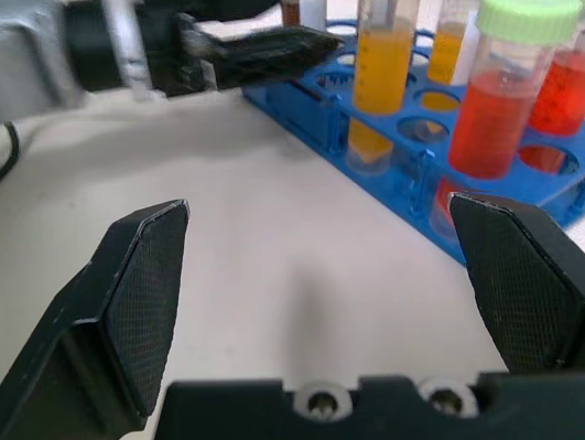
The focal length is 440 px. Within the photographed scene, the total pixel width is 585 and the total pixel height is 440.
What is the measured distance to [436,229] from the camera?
0.726ft

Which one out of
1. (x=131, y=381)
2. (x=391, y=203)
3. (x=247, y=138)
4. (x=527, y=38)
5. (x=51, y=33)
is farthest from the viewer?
(x=247, y=138)

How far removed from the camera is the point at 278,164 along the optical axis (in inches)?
10.97

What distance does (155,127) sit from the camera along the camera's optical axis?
1.020 feet

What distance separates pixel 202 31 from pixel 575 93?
0.182 m

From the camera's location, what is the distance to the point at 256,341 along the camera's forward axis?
0.186m

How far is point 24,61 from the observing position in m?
0.197

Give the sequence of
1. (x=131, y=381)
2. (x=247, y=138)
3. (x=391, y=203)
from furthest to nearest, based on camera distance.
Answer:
(x=247, y=138), (x=391, y=203), (x=131, y=381)

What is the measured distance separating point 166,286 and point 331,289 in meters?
0.128

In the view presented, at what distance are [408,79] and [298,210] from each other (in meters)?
0.111

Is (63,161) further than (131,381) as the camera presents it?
Yes

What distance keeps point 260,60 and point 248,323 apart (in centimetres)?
12.7

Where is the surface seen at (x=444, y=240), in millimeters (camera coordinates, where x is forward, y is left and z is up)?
(219, -75, -10)

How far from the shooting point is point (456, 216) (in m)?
0.106

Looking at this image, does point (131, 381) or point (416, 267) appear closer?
point (131, 381)

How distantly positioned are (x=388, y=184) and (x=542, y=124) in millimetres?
82

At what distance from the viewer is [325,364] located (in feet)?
0.586

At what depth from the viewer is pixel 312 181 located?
0.875 feet

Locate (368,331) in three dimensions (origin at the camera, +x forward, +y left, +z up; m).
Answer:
(0.190, -0.033, -0.048)

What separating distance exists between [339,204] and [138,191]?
4.68 inches

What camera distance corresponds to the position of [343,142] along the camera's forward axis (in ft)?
0.909

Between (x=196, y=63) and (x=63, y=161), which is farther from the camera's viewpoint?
(x=63, y=161)

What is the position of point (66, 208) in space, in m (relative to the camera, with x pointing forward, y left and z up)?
(0.246, 0.129, 0.006)
